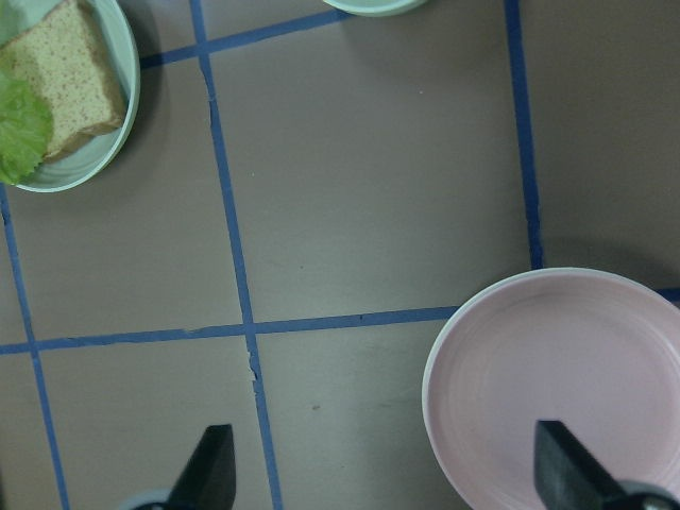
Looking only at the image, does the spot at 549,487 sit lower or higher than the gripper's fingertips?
Lower.
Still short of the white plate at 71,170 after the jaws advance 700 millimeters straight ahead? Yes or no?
No.
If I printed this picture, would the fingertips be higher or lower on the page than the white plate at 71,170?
Lower.
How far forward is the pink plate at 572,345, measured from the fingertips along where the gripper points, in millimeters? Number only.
202
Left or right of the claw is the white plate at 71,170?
left
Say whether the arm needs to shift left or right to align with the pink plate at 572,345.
right
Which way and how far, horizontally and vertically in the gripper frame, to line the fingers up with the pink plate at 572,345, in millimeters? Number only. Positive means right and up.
[155, -31]
